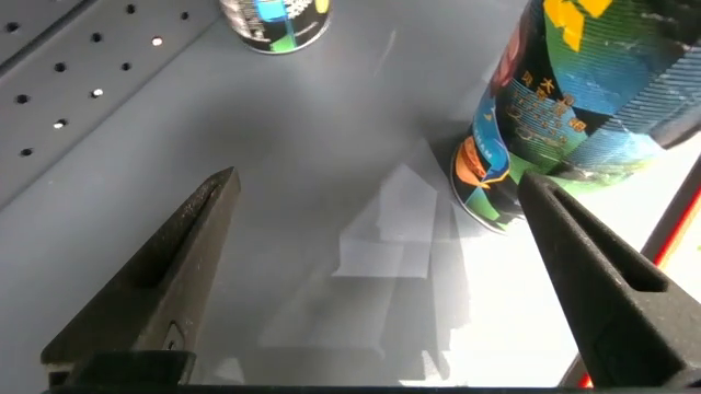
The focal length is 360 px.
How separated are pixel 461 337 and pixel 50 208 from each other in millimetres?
210

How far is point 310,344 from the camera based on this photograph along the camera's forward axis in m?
0.156

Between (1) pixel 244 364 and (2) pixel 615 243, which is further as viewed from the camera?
(1) pixel 244 364

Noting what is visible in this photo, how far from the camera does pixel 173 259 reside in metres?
0.083

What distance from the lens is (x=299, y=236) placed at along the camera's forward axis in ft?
0.553

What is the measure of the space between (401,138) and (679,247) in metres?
0.138

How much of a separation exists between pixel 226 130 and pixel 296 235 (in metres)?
0.070

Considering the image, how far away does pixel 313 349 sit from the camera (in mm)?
156

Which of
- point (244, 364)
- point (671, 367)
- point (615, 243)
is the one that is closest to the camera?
point (671, 367)

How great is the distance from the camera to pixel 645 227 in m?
0.167

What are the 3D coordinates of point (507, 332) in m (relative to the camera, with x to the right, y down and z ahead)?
(0.070, 0.059, 0.161)

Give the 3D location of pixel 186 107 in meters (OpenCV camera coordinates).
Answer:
(-0.090, -0.051, 0.194)

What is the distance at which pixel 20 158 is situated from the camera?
0.174 metres

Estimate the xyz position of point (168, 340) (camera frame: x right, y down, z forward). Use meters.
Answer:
(-0.039, 0.029, 0.075)

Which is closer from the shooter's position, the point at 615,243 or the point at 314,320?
the point at 615,243

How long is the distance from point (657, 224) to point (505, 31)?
126mm

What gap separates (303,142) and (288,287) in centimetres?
7.2

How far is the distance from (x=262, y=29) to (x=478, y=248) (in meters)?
0.157

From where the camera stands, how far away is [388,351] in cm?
15.5

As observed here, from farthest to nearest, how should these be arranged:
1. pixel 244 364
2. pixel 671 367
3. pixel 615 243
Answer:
pixel 244 364 → pixel 615 243 → pixel 671 367

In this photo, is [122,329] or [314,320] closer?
[122,329]

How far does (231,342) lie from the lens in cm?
15.6

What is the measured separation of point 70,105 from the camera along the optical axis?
0.592 ft
